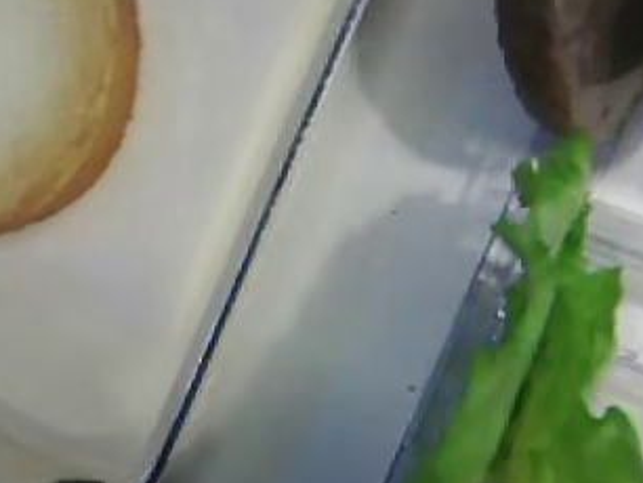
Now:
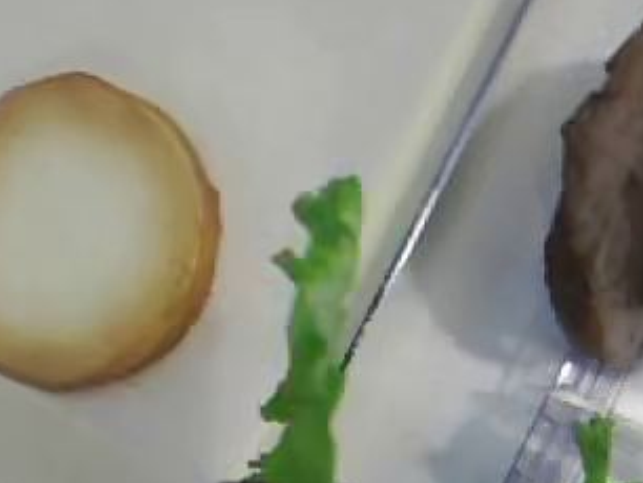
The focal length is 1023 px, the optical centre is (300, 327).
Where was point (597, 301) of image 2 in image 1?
[559, 54]
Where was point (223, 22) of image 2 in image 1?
out of view
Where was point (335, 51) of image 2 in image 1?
out of view
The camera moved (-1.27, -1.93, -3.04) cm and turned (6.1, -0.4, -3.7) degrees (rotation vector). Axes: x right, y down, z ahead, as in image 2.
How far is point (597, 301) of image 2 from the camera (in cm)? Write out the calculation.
In image 1: (559, 54)
Lens distortion: small
With the camera's turn undone = (559, 54) rotated by (-6.1, 0.4, 3.7) degrees = (574, 184)
Shift in y = 184 - 301 = -117 px
Pixels from centre = 184 - 327 = -143 px
Depth = (focal length × move down - pixels from centre × move ahead) / shift = (1023 × (-1.93) - (-143) × (-3.04)) / (-117) = (-1974.39 - 434.72) / (-117) = -2409.11 / (-117) = 20.6 cm
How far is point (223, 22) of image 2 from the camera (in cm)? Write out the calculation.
In image 1: out of view, so can't triangulate
Depth by eye ≈ 32.2 cm
